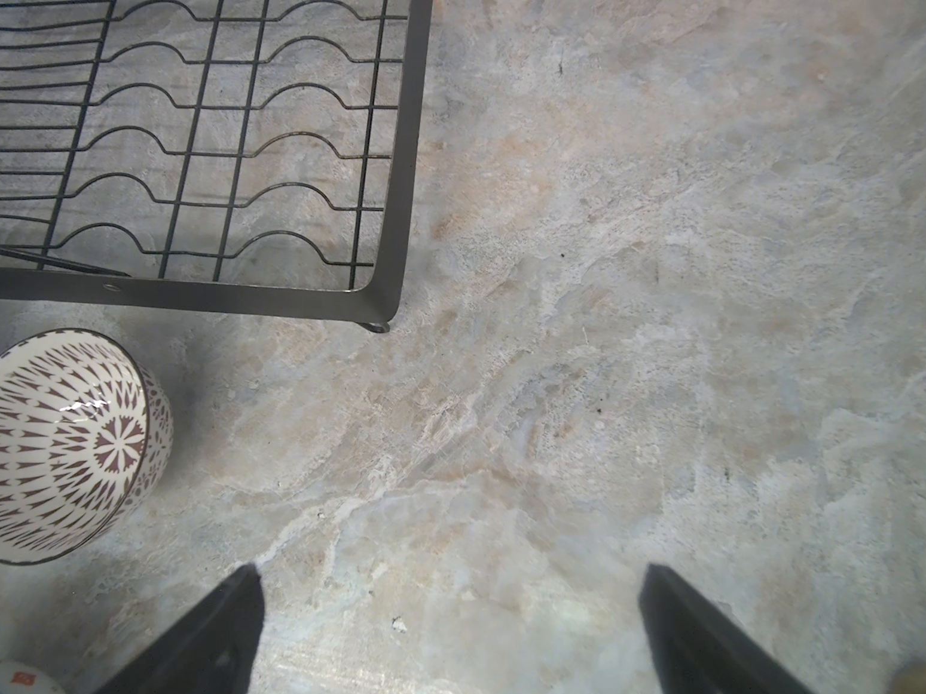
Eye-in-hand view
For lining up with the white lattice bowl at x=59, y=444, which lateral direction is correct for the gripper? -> left
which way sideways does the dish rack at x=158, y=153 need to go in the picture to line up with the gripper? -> right
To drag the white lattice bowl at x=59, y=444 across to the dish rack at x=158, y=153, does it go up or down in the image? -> up
